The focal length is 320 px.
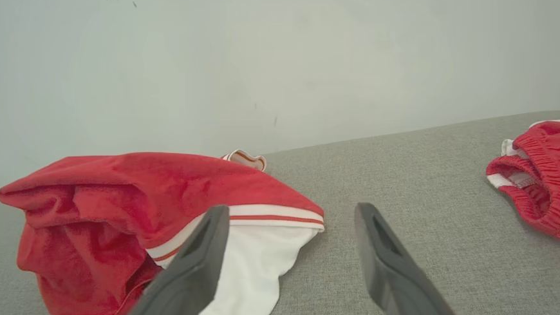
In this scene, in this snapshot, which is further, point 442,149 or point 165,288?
point 442,149

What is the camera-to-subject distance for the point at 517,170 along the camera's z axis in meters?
0.27

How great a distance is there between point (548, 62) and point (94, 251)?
27.68 inches

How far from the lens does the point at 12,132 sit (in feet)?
2.39

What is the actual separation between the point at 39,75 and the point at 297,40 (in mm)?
515

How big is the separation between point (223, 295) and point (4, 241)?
36.3cm

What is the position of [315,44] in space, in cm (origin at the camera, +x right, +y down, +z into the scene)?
(6.2, -19.3, 56.8)

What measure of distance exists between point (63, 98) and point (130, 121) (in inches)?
5.52

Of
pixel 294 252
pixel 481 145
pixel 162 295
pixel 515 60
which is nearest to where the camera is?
pixel 162 295

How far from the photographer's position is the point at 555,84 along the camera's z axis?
0.53m

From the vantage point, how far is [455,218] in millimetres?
248

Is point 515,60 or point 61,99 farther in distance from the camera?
point 61,99

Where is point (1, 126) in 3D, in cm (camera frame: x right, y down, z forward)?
(-61.2, -6.7, 72.6)

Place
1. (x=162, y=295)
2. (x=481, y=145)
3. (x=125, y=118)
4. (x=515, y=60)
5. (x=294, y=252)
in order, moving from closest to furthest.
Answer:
(x=162, y=295), (x=294, y=252), (x=481, y=145), (x=515, y=60), (x=125, y=118)

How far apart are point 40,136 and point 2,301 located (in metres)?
0.53

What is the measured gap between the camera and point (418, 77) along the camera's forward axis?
56.2 centimetres

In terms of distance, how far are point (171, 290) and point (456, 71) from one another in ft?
2.00

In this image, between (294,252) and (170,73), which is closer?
(294,252)

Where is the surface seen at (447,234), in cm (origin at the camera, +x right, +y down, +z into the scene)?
(13.3, 6.0, 23.4)

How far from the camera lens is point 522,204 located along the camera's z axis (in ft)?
0.76

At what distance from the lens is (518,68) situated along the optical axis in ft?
1.74

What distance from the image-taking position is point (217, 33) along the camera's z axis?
0.58 metres

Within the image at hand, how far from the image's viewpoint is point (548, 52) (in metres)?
0.52
